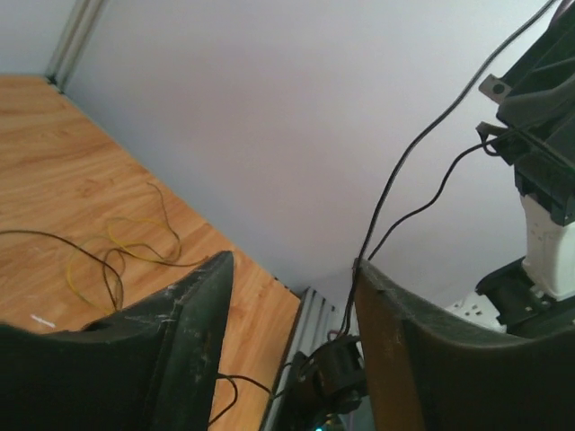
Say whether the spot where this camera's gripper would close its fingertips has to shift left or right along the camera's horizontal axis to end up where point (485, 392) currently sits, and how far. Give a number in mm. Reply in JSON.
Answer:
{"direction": "right", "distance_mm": 29}

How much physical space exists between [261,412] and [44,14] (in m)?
0.79

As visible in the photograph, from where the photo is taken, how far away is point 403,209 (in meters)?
0.72

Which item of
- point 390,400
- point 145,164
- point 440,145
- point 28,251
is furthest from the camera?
point 145,164

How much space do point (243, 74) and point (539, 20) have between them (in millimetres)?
519

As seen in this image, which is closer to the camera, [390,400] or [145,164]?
[390,400]

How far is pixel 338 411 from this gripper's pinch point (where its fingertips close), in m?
0.40

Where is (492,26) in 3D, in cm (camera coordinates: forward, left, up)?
(58.2, -33.5, 32.3)

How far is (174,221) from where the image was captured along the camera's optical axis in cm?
66.5

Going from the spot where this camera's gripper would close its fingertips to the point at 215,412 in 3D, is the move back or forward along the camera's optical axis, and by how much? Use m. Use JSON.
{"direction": "forward", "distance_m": 0.299}

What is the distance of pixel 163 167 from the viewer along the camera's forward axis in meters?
0.79

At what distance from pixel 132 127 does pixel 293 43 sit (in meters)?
0.40

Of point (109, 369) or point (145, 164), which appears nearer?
point (109, 369)

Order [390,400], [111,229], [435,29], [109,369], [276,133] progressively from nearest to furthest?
1. [109,369]
2. [390,400]
3. [111,229]
4. [435,29]
5. [276,133]

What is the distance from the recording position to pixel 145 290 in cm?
50.8

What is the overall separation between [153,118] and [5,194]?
0.35 meters

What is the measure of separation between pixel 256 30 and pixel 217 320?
2.184 feet

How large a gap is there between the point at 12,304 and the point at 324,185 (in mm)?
542

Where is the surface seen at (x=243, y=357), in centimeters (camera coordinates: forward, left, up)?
(54.4, 7.6, -21.6)

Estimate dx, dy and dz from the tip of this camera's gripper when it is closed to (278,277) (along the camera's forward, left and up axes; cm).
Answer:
(68.4, 3.3, -12.0)

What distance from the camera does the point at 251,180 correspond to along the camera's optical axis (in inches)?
30.06

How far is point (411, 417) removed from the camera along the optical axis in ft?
0.24

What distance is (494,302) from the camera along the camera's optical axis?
1.530 feet

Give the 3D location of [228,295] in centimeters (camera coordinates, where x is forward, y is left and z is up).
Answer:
(14.2, 2.6, -3.1)

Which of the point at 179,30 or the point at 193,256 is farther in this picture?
the point at 179,30

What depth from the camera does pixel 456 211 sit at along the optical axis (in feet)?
2.30

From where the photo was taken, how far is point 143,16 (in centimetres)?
68.9
